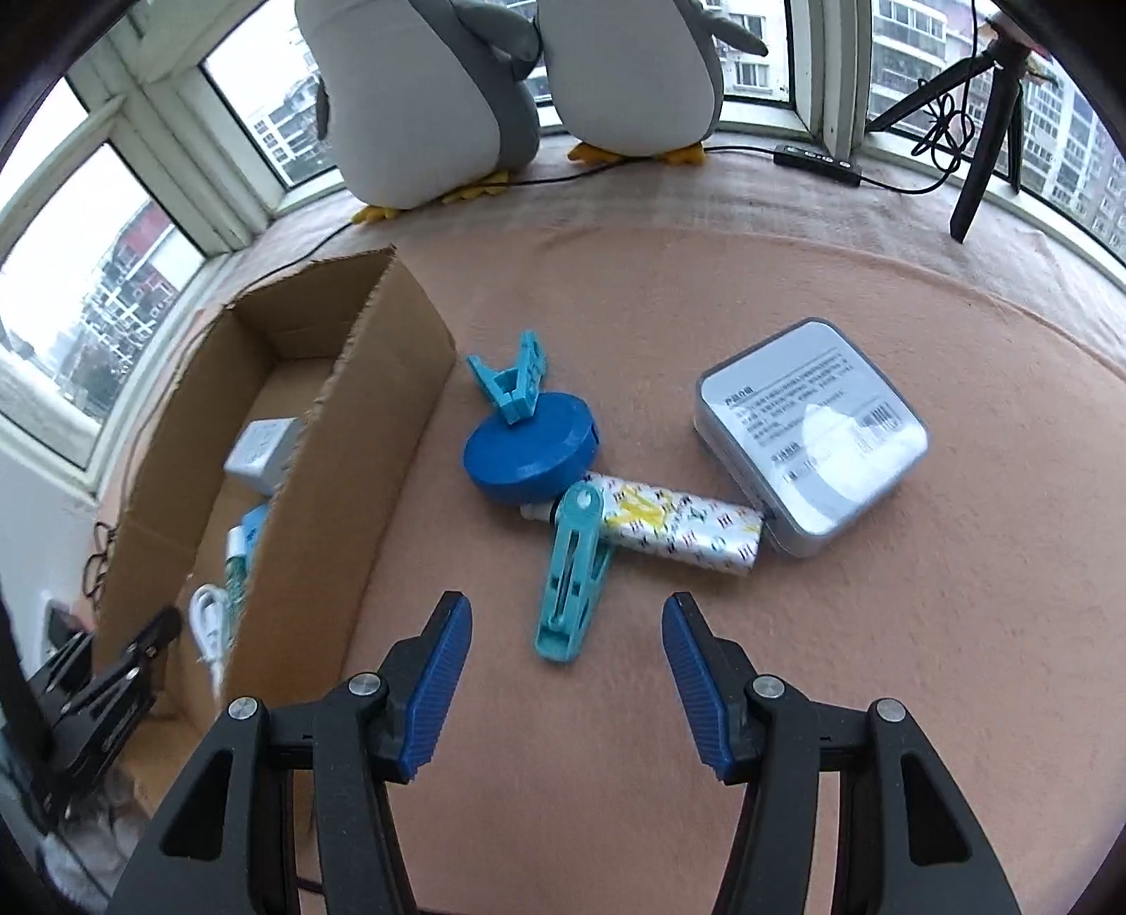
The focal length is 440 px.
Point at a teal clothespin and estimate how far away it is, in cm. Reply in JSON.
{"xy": [574, 571], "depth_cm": 13.0}
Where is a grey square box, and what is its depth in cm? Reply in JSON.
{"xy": [810, 433], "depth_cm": 12.3}
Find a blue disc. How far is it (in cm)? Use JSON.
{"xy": [532, 451], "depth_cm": 14.6}
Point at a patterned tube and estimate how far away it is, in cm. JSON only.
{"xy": [680, 532], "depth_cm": 12.8}
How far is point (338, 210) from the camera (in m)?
0.363
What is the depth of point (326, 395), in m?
0.120
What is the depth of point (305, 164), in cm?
38.5
